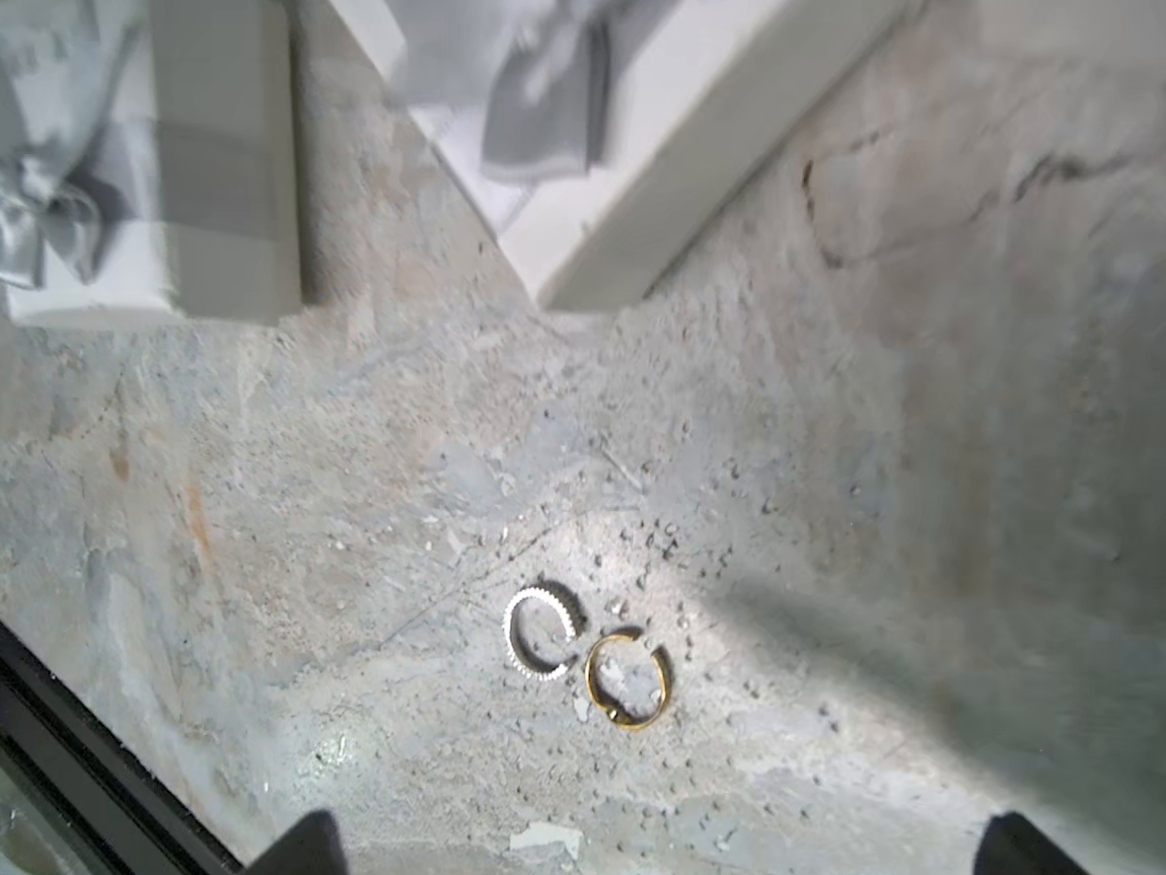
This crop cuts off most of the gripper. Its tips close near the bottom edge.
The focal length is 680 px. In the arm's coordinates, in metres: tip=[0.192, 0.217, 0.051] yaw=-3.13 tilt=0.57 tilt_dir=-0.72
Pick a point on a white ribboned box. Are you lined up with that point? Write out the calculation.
White ribboned box: at (745, 54)
Spot straight below the gripper: (757, 711)
Offset right in the picture ≈ 0.008 m
Offset up in the picture ≈ 0.100 m
Picture right, in the arm's axes = (cos(yaw), sin(yaw)) = (cos(-3.13), sin(-3.13)) = (-1.000, -0.012)
Picture up, in the arm's axes = (-sin(yaw), cos(yaw)) = (0.012, -1.000)
Move = offset right * picture right + offset up * picture up = 0.008 * (-1.000, -0.012) + 0.100 * (0.012, -1.000) = (-0.007, -0.100) m
Target = tip + move = (0.192, 0.217) + (-0.007, -0.100) = (0.185, 0.117) m
Length of the move = sqrt((-0.007)^2 + (-0.100)^2) = 0.100 m
Lined up (within 0.02 m)? 0.100 >= 0.02, so no
